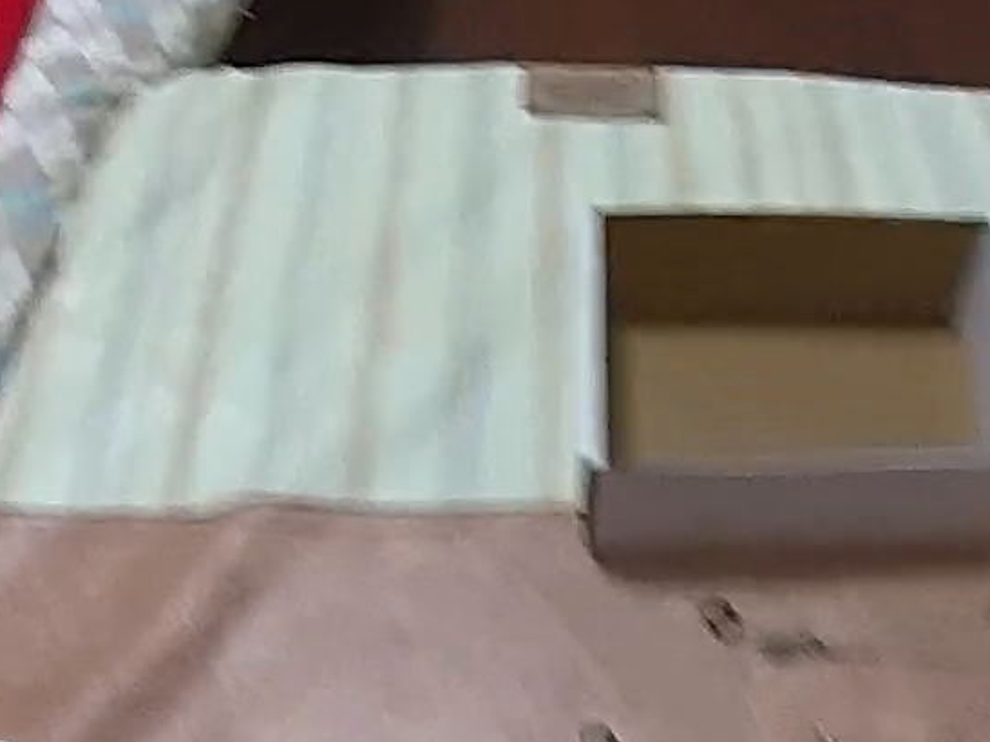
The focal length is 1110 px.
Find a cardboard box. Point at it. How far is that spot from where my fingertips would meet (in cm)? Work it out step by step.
Where the fingertips would meet: pixel (503, 715), depth ≈ 13.1 cm
Cardboard box: pixel (813, 386), depth ≈ 47.1 cm
Forward = object depth - fingertip depth = 47.1 - 13.1 = 34.0 cm
Right of the fingertips ≈ 13.5 cm
Down from the fingertips ≈ -5.3 cm
Total distance = sqrt(forward^2 + right^2 + down^2) = sqrt(34.0^2 + 13.5^2 + (-5.3)^2) = 37.0 cm
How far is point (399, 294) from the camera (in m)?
0.511
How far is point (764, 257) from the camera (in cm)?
46.2
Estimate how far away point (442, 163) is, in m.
0.554
